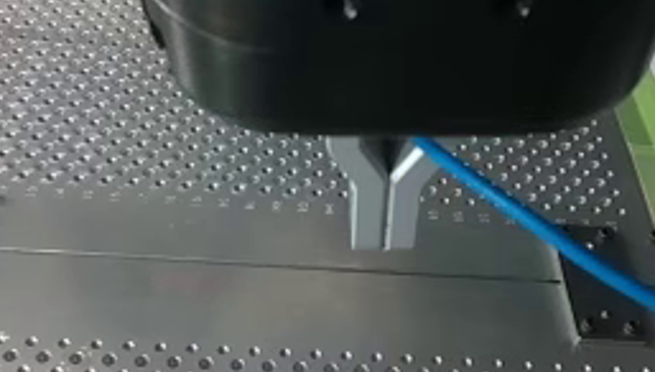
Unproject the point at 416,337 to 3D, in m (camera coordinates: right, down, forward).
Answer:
(0.060, 0.102, 0.519)

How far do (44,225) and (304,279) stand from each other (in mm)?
189

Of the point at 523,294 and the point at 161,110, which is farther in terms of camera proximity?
the point at 161,110

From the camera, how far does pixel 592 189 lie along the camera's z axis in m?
0.625

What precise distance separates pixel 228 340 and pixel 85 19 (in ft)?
1.182

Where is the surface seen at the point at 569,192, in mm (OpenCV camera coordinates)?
(194, 5, 622)

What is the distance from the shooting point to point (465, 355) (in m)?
0.513

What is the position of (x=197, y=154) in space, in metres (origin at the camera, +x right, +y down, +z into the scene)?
(-0.103, -0.025, 0.611)

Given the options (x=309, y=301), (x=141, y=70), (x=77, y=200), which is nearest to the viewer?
(x=309, y=301)

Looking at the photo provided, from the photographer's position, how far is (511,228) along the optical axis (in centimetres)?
59.0

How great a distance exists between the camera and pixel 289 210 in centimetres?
58.2

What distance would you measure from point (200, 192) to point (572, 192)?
0.968 ft

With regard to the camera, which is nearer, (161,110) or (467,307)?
(467,307)

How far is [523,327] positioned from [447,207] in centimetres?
11.3

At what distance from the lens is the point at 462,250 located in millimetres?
571

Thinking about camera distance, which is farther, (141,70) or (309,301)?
(141,70)

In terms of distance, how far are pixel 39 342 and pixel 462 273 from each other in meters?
0.290

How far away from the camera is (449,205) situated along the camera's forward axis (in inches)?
23.64

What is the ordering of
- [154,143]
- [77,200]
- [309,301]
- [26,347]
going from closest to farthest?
[26,347] < [309,301] < [77,200] < [154,143]

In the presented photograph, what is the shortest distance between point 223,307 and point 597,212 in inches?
11.90

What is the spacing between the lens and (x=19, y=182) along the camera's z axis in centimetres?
57.5

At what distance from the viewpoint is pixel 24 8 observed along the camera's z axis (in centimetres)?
70.9

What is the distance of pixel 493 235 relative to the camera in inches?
22.96
